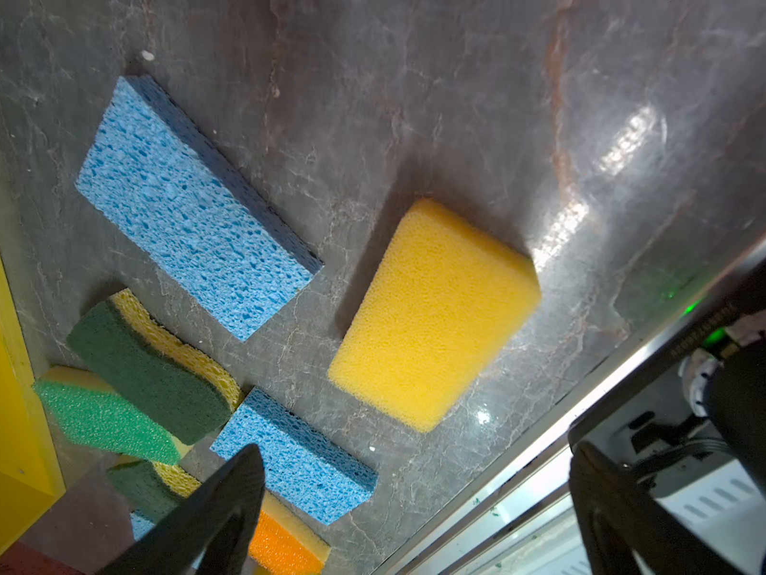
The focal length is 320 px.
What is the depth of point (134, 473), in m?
0.30
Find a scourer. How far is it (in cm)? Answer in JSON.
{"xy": [100, 422], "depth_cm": 27.3}
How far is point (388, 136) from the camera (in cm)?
14.7
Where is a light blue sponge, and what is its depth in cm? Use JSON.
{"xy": [158, 178], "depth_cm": 16.7}
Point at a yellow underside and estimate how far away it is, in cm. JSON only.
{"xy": [190, 358], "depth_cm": 23.0}
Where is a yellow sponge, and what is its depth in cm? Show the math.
Location: (452, 296)
Edge pixels: (370, 284), (493, 358)
Span in the image = sqrt((493 - 370)^2 + (358 - 284)^2) = 144 px
Real span ≈ 6.8 cm
Depth = focal length * real span / span in the image = 320 * 6.8 / 144 = 15.1 cm
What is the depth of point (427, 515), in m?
0.28
